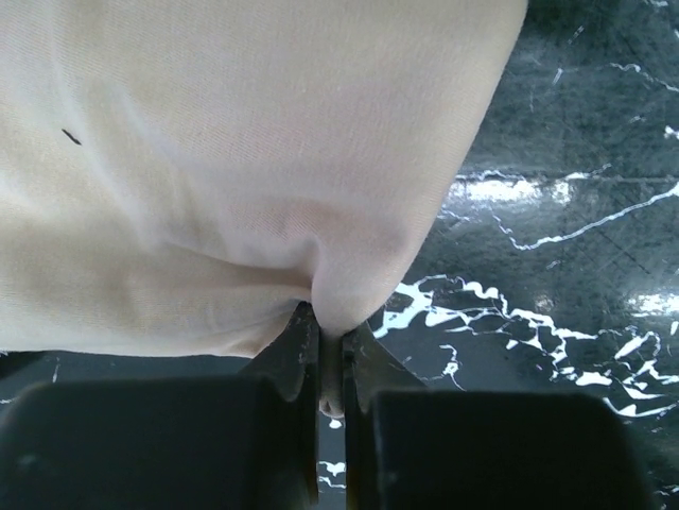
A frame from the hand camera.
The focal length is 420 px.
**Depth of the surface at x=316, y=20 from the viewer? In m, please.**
approx. 0.105 metres

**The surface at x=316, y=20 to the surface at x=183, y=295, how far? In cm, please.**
approx. 9.2 centimetres

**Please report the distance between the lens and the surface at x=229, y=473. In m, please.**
approx. 0.040 metres

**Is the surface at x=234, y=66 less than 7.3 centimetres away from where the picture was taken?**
no

